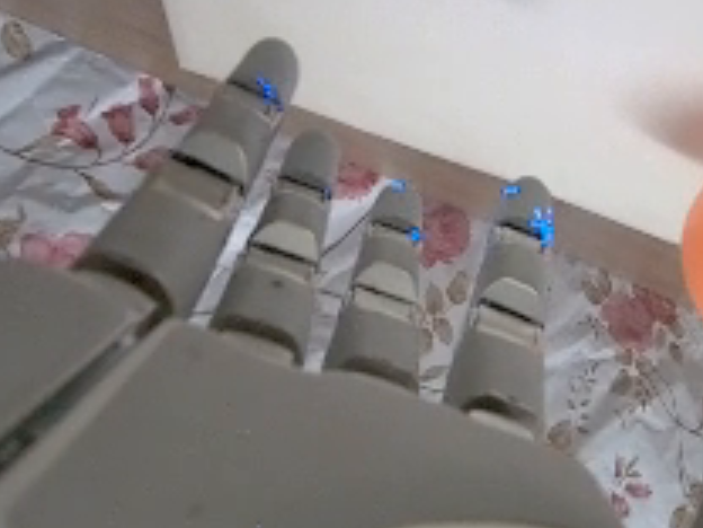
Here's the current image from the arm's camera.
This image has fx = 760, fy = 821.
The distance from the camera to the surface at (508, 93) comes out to 28.4 centimetres.
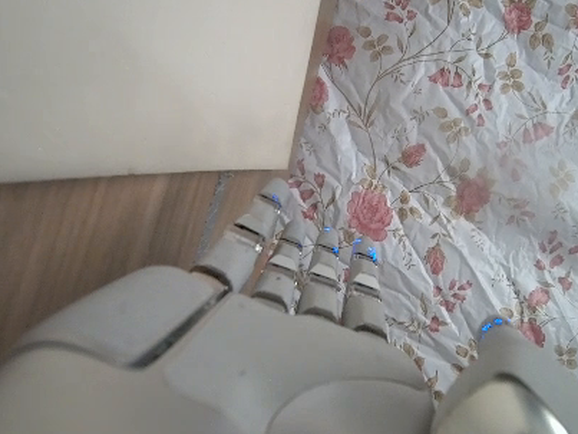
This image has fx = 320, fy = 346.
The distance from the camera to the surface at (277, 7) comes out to 26.3 centimetres.
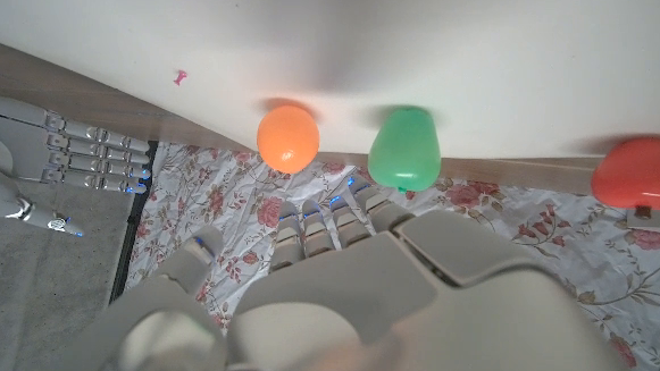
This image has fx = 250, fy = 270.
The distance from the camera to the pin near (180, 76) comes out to 25.2 centimetres.
